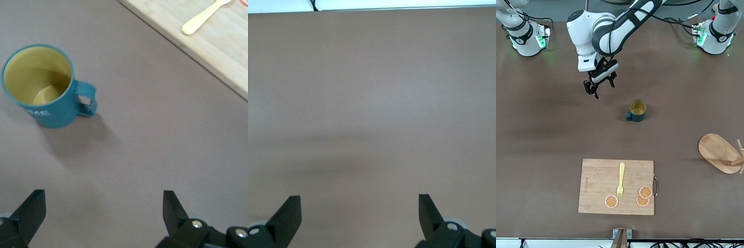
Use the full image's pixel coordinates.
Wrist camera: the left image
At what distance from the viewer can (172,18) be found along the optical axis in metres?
0.37

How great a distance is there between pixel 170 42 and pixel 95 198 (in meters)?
0.30

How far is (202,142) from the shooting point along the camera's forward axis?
32.2 cm

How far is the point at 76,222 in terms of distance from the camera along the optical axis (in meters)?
0.27

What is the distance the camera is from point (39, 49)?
242 millimetres

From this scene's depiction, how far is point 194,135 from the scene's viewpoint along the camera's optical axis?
0.32m

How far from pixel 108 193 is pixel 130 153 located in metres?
0.07

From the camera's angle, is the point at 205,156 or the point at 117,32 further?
the point at 117,32

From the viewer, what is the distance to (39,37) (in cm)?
35.5

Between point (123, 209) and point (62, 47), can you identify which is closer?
point (123, 209)

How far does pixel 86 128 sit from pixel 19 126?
0.337ft

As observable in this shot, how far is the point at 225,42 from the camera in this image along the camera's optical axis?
0.37 metres

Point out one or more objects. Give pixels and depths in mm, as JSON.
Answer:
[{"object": "cup", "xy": [43, 84], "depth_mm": 313}]

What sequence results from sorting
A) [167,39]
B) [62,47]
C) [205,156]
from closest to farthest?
[205,156] → [62,47] → [167,39]

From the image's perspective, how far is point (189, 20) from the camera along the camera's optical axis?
14.39 inches

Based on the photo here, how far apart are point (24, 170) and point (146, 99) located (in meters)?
0.22

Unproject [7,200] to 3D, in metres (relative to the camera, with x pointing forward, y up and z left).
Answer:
(0.269, -0.107, 0.162)

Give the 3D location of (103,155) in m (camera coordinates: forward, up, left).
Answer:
(0.301, -0.047, 0.032)
